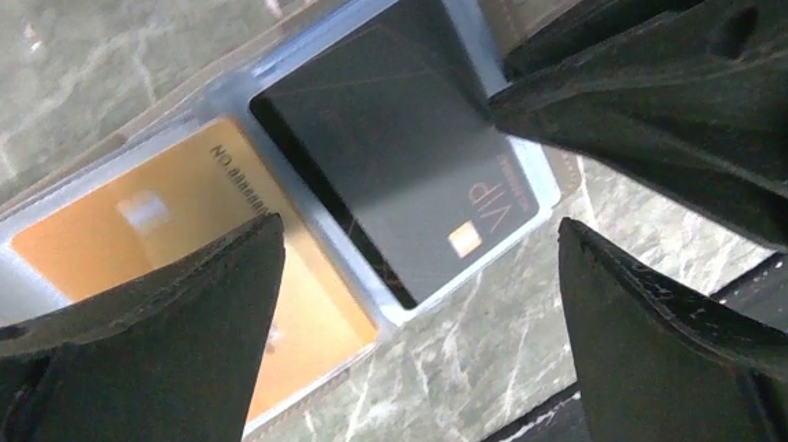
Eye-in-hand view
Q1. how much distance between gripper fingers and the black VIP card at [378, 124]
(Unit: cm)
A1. 2.9 cm.

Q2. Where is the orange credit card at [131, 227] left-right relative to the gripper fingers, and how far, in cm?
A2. Left by 6.9 cm.

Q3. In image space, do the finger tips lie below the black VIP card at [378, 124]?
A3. Yes.

